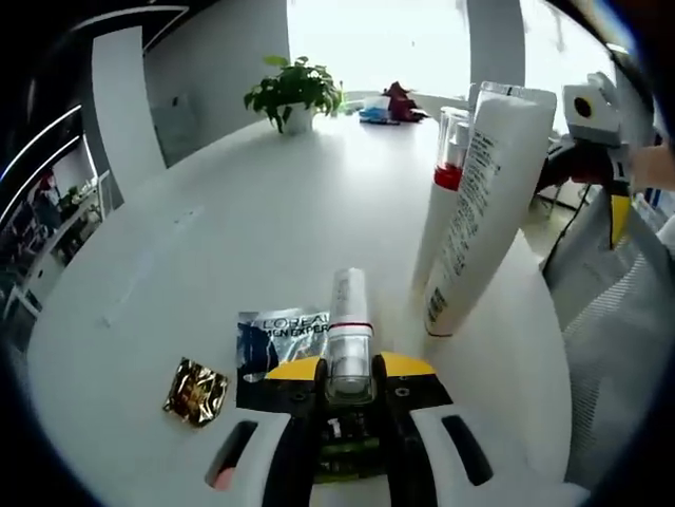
Is the spot at pixel (x=219, y=235) nearer to the point the photo was taken from than the spot at pixel (x=429, y=81)?

Yes

Compute the depth of the spot at pixel (x=432, y=111) in camera coordinates. Measure in centimeters.

Approx. 176.5 centimetres

quick q: the spot at pixel (x=450, y=338) under 7.6 centimetres from the cam?

No

